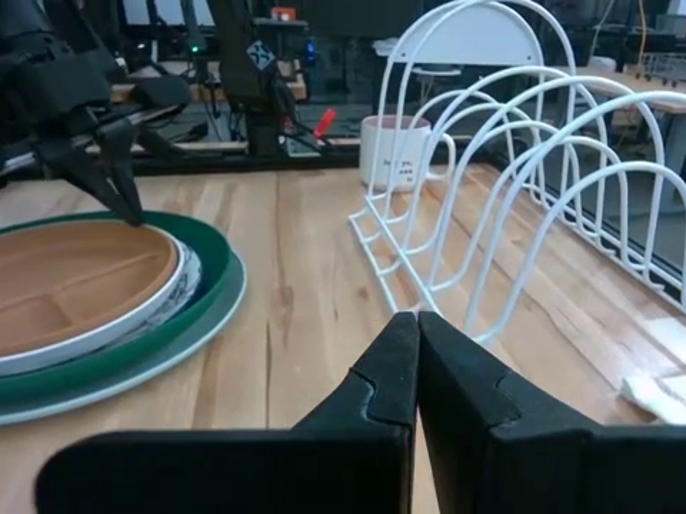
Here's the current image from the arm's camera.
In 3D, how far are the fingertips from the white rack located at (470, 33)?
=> 440 mm in a straight line.
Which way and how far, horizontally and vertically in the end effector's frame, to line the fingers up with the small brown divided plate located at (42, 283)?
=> You'd move 278 mm left and 92 mm down.
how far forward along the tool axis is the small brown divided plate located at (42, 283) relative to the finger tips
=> The small brown divided plate is 232 mm ahead.
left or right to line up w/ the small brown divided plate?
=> For the small brown divided plate, it's left.
